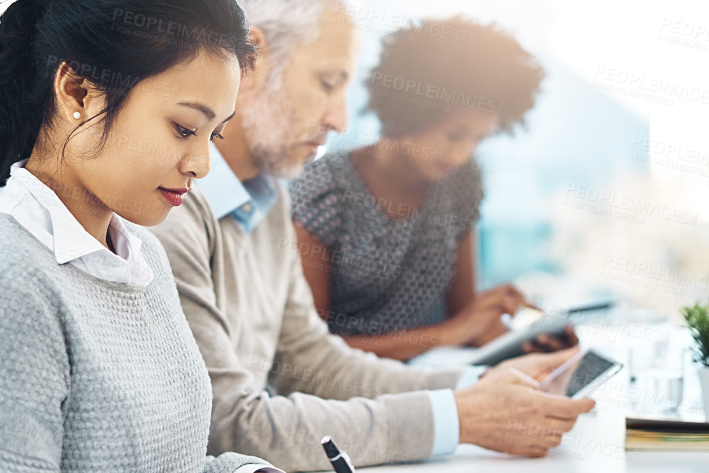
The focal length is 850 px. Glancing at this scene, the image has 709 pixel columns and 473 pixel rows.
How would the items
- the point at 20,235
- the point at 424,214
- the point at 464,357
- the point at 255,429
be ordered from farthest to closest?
the point at 424,214
the point at 464,357
the point at 255,429
the point at 20,235

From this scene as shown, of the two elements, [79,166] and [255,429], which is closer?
[79,166]

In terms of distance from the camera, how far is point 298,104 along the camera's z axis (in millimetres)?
1639

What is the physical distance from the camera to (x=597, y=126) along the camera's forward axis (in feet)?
13.4

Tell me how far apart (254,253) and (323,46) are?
42 cm

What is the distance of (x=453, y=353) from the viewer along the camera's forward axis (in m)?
2.10

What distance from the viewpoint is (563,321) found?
1840mm

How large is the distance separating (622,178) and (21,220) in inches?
141

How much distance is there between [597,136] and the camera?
4.07 metres

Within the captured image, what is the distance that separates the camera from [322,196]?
7.42ft

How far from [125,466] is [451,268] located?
1794mm

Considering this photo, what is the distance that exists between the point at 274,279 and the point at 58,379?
2.85 ft

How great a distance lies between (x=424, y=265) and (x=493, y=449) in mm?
1186

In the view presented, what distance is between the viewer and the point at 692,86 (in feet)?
12.5

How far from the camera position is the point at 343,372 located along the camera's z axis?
5.31 ft

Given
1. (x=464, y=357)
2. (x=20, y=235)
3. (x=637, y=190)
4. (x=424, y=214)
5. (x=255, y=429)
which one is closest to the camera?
(x=20, y=235)

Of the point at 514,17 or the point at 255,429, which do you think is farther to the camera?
the point at 514,17

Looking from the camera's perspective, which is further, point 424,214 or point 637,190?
point 637,190

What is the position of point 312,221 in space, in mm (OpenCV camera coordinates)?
(-109, -38, 2226)

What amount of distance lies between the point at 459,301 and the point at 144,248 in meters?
1.61

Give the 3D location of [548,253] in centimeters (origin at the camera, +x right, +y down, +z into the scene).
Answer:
(94, 8, 412)

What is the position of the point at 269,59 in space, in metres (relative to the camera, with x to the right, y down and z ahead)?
(-0.16, -0.34, 1.63)

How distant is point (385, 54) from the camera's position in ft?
8.39
